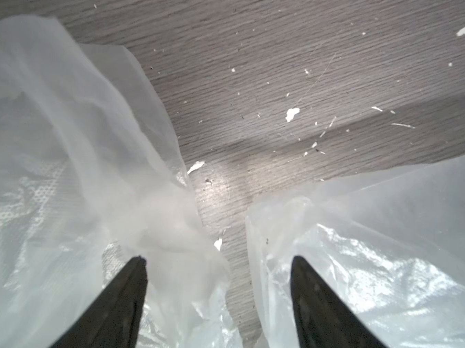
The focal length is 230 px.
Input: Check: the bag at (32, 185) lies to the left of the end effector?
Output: yes
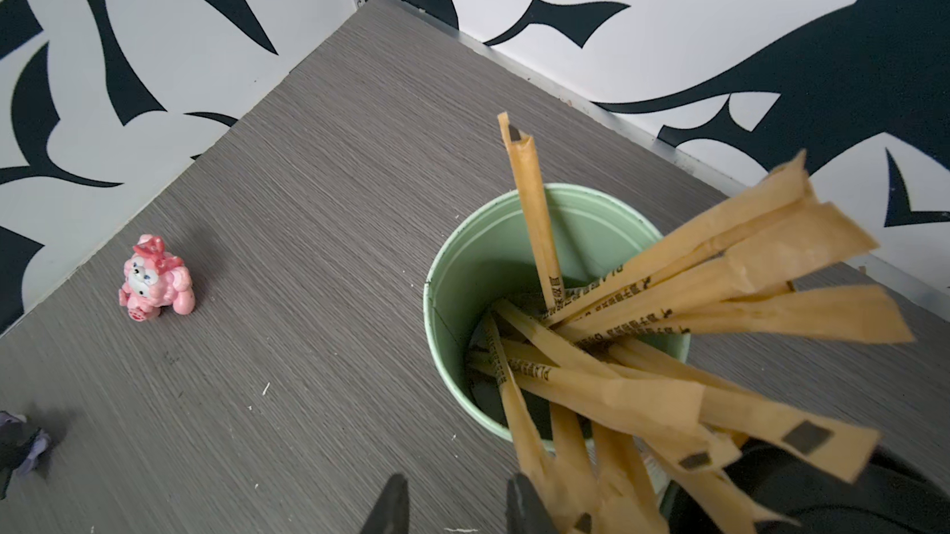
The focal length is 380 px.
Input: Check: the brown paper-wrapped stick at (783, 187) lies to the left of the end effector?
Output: no
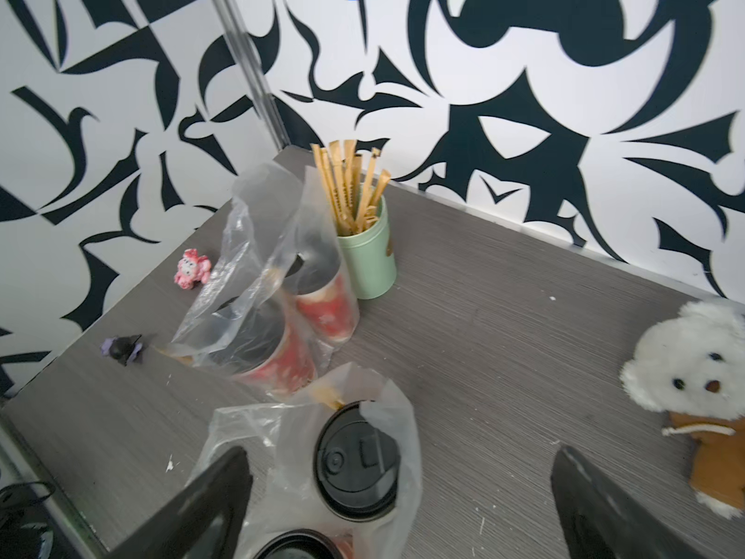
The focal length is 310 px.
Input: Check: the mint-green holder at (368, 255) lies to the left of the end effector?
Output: yes
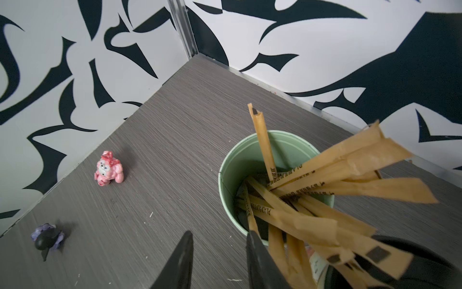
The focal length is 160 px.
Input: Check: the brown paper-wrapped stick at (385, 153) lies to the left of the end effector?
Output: no
